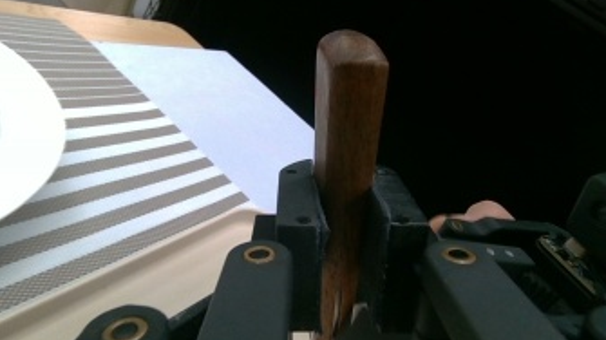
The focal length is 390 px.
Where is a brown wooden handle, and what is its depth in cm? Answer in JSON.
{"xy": [351, 64], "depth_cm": 8.0}
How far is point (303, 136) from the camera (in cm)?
48.5
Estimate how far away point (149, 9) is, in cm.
172.7
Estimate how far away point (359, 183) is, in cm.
8.9
